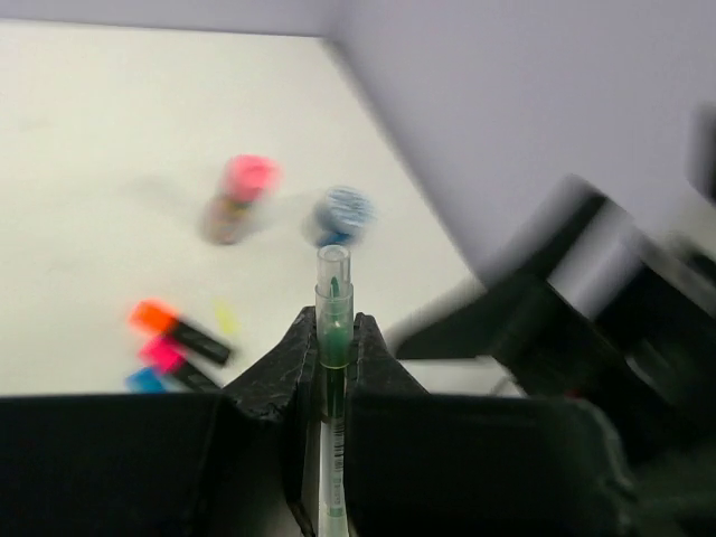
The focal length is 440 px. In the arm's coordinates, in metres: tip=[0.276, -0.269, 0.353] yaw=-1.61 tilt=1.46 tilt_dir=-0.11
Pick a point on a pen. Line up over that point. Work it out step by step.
Pen: pixel (333, 288)
Where the gripper would land: (143, 456)
Gap right in the picture: about -0.024 m (measured parallel to the ground, though from here the point appears right of the landing spot)
Gap up in the picture: about -0.012 m (measured parallel to the ground, though from here the point appears above the landing spot)
Picture right, in the arm's axes = (cos(yaw), sin(yaw)) = (cos(-1.61), sin(-1.61)) = (-0.039, -0.999)
Picture up, in the arm's axes = (-sin(yaw), cos(yaw)) = (0.999, -0.039)
Move = gap right * picture right + gap up * picture up = -0.024 * (-0.039, -0.999) + (-0.012) * (0.999, -0.039) = (-0.011, 0.024) m
Goal = tip + move = (0.276, -0.269) + (-0.011, 0.024) = (0.265, -0.245) m
Length of the move = sqrt((-0.011)^2 + 0.024^2) = 0.026 m
Already lined up (within 0.02 m)? 0.026 >= 0.02, so no
